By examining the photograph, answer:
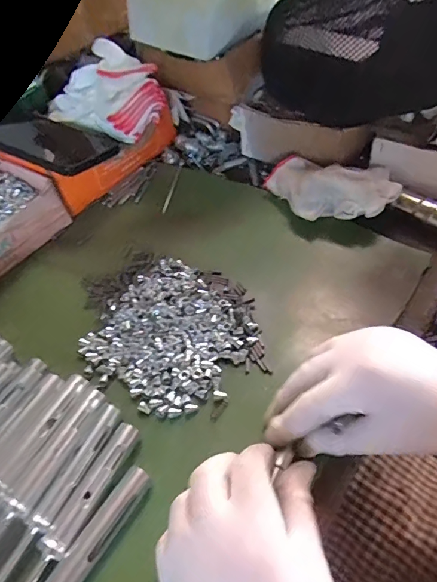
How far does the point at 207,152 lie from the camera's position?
539 millimetres

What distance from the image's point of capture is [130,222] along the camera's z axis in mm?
474

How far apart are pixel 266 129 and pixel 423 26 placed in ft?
0.576

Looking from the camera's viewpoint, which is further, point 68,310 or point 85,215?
point 85,215

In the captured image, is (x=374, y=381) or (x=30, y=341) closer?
(x=374, y=381)

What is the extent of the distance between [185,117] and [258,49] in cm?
12.0

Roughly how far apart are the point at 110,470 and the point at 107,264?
0.208 metres

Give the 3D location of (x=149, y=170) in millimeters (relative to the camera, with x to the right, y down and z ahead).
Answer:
(-85, -149, 523)

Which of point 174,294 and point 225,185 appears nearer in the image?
point 174,294

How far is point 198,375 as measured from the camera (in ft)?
1.093

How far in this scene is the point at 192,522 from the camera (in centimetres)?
22.4

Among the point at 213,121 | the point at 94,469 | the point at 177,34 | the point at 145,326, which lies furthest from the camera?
the point at 213,121

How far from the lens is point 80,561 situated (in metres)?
0.252

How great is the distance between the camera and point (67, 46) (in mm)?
551

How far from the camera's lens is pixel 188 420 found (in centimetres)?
31.4

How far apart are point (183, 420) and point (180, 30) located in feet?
1.329

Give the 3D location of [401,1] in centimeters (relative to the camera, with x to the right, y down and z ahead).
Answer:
(17.6, -27.8, 40.2)

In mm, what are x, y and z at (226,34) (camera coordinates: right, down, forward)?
(9, -277, 456)

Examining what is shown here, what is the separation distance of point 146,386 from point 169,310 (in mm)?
73

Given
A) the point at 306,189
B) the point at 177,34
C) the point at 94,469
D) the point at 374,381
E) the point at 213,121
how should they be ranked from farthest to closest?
the point at 213,121, the point at 177,34, the point at 306,189, the point at 94,469, the point at 374,381

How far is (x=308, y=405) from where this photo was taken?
0.874ft

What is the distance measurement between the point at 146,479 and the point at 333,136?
0.366 m

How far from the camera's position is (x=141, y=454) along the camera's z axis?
305mm
